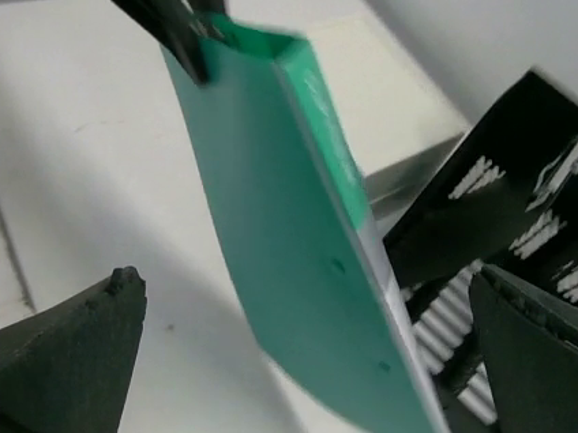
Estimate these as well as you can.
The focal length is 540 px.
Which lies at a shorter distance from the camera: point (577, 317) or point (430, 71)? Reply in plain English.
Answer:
It's point (577, 317).
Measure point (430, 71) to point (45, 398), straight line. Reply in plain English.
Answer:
Estimated: 100.2cm.
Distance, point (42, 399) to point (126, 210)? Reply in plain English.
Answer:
About 58.1cm, straight-line.
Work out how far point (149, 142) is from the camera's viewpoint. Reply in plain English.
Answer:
Close to 71.7cm.
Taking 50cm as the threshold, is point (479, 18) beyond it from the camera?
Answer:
yes
